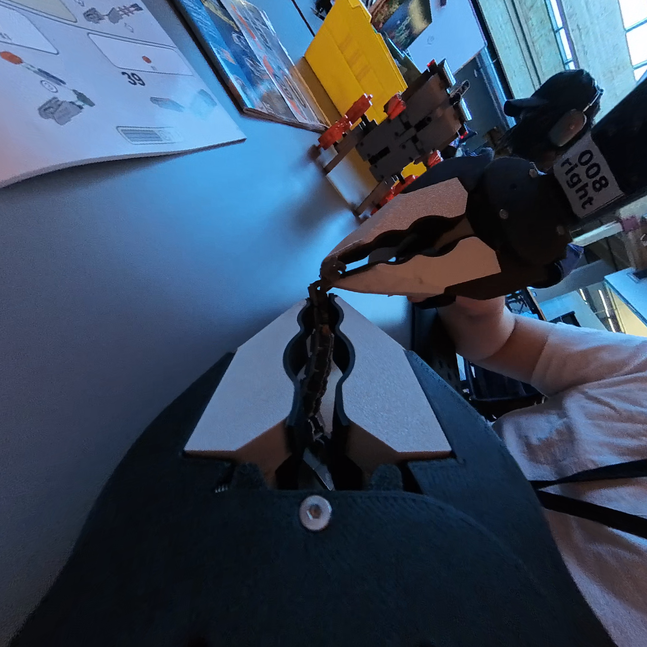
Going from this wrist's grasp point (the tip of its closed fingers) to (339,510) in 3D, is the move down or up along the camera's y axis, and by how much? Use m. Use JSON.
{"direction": "down", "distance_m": 0.049}

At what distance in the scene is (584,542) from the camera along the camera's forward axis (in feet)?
0.839

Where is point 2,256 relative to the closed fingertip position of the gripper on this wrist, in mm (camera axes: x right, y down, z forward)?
(-105, -8, -64)

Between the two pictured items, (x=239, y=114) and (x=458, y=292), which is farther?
(x=239, y=114)

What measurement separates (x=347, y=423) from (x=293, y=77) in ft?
1.513

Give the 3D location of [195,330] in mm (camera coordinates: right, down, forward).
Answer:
(-61, 3, 130)

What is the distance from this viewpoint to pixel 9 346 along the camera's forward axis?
0.083 meters

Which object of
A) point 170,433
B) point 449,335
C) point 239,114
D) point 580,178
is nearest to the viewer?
point 170,433

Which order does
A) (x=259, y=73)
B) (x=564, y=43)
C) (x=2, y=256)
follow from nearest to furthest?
(x=2, y=256), (x=259, y=73), (x=564, y=43)

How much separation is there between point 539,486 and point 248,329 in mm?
354

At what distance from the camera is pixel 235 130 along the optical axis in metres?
0.216

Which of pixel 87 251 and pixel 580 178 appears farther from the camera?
pixel 580 178

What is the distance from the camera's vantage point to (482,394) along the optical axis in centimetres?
169.3

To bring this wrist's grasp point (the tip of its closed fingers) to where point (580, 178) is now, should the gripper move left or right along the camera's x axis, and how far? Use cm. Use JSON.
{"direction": "right", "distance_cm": 15.1}

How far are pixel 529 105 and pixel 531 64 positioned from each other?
6.084m

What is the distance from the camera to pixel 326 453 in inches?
6.31

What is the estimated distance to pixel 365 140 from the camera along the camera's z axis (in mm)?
342

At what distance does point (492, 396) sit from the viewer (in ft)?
5.219

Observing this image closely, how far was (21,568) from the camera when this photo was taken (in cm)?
7.0

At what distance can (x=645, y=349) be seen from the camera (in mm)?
327

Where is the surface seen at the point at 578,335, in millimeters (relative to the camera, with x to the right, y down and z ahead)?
(342, 16, 363)

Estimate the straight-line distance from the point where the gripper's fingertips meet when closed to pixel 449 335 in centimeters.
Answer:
30.2

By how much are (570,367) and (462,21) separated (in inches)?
153.99

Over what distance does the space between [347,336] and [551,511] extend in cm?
35.1

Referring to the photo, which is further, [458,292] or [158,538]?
[458,292]

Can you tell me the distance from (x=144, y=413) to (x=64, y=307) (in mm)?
47

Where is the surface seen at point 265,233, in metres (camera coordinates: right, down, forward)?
(-0.043, -0.066, 0.198)
